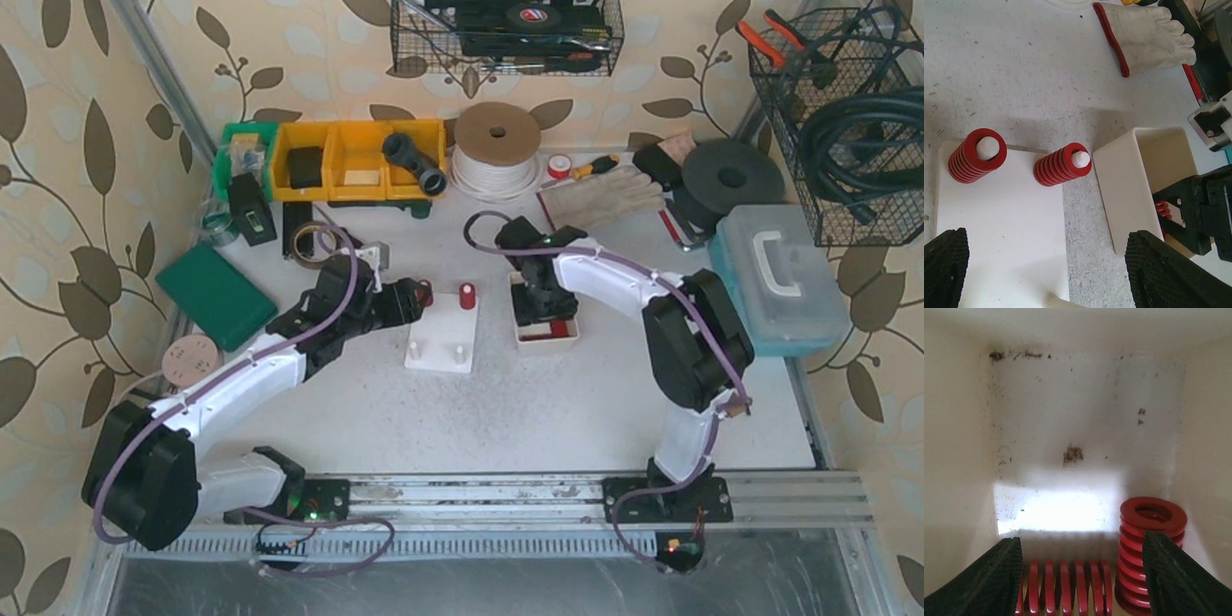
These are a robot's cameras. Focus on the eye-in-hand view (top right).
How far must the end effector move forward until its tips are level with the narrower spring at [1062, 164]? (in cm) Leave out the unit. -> 11.3
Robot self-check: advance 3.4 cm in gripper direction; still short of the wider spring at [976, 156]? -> yep
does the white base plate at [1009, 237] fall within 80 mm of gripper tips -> nope
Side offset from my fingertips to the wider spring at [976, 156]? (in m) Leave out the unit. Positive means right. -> -0.049
